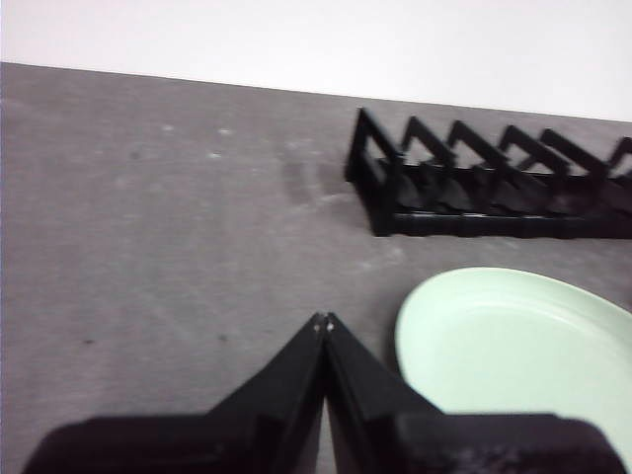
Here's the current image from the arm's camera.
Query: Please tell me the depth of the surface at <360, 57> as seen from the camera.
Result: Its depth is about 71.7 cm.
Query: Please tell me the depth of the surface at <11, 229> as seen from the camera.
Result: Its depth is about 31.6 cm.
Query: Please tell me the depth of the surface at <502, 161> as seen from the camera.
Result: Its depth is about 39.1 cm.
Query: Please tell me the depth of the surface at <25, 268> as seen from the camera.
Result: Its depth is about 28.7 cm.
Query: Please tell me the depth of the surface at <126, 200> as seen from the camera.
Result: Its depth is about 37.0 cm.
